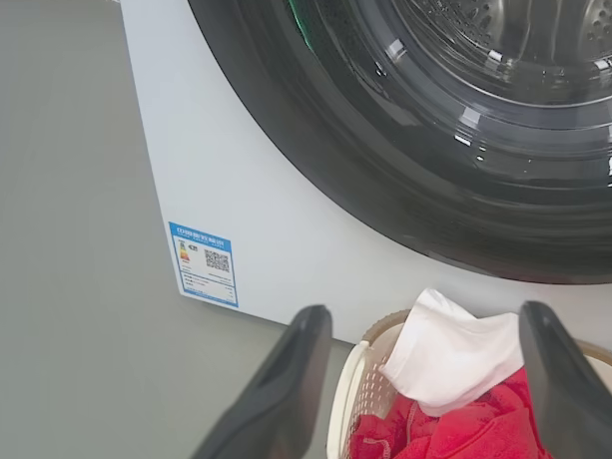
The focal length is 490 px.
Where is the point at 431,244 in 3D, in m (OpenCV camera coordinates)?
(0.103, 0.013, 0.384)

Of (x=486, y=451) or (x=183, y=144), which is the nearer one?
(x=486, y=451)

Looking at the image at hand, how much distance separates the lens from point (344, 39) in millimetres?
343

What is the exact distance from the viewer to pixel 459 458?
1.213ft

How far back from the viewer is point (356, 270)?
19.63 inches

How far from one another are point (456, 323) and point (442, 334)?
18 millimetres

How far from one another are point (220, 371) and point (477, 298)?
0.308 metres

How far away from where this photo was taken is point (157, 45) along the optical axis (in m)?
0.418

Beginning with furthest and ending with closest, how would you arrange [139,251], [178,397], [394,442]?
1. [139,251]
2. [178,397]
3. [394,442]

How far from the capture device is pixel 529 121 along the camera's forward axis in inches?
13.72

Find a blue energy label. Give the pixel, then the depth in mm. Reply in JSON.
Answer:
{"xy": [203, 265], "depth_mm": 590}

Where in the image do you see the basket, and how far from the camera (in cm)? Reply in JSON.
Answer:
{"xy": [382, 329], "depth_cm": 45.8}

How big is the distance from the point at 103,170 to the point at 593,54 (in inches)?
29.25

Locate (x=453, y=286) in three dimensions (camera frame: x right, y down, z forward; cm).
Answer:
(14.7, 5.8, 46.2)

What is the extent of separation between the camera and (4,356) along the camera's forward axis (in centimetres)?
60.6

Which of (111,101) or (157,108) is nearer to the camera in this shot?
(157,108)

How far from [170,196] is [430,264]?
0.271 metres

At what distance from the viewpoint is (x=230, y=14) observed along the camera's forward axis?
0.337m

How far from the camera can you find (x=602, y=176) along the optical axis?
1.046 ft
